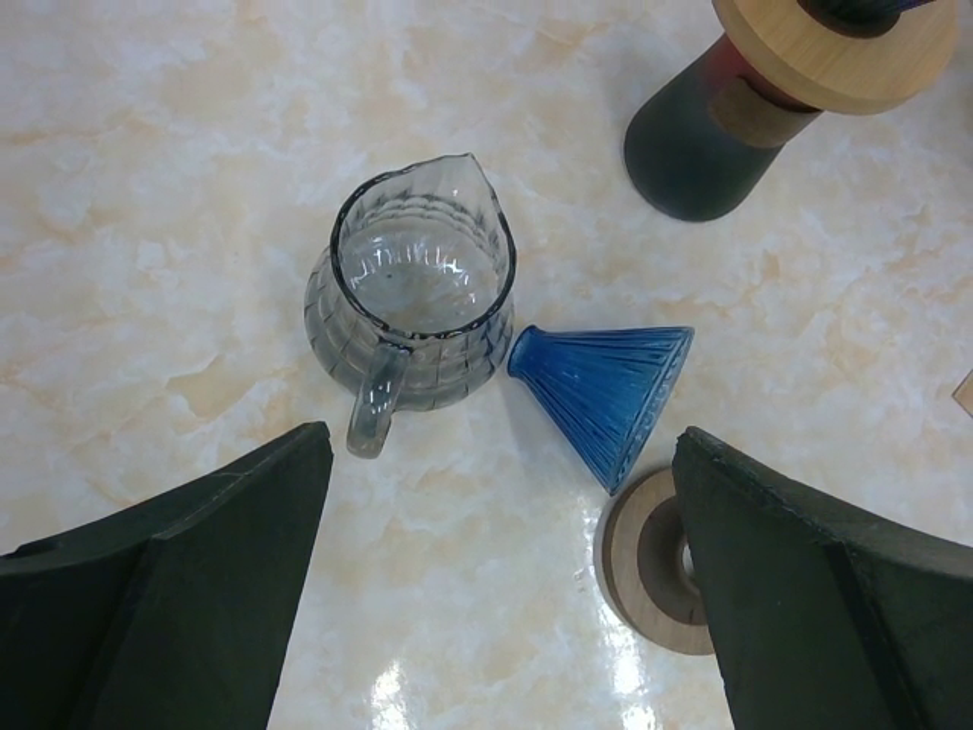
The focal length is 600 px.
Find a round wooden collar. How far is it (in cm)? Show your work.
Pixel: (654, 596)
Edges: (628, 490), (665, 646)
Apparent size = sqrt((665 - 628)^2 + (646 - 490)^2) = 160 px
Actual size: about 8.3 cm
Depth = focal length * actual size / apparent size = 600 * 8.3 / 160 = 31.1 cm
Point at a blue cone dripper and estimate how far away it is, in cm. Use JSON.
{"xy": [602, 384], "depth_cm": 28.6}
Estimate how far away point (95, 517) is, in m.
0.281
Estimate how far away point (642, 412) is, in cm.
26.8
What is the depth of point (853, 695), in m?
0.073
